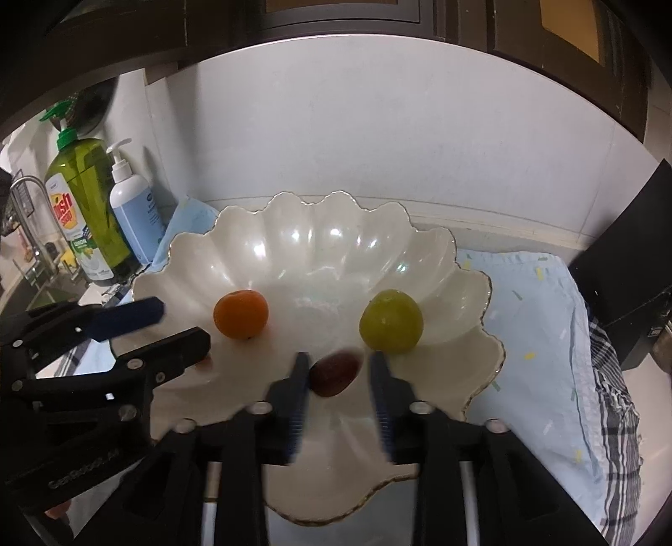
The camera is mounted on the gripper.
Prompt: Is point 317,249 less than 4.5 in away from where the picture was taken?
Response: no

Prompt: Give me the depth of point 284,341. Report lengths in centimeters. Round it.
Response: 21 cm

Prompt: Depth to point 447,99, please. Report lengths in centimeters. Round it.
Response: 19 cm

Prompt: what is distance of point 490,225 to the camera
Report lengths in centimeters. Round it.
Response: 27 cm

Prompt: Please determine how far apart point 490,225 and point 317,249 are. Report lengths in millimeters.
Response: 211 mm

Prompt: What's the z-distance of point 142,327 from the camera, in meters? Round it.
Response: 0.13 m

